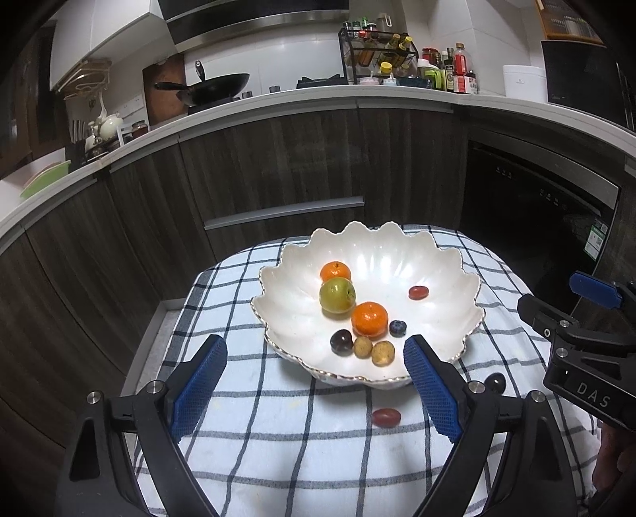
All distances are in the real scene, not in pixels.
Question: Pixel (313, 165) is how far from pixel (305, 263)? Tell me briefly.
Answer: Just about 486 mm.

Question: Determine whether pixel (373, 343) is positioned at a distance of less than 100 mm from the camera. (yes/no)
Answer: no

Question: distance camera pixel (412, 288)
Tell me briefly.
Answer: It's about 324 mm away.

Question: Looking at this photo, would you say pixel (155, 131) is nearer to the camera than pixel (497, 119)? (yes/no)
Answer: no

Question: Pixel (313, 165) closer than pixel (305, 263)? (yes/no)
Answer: no

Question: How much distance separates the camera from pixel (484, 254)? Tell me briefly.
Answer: Roughly 383 mm from the viewpoint.

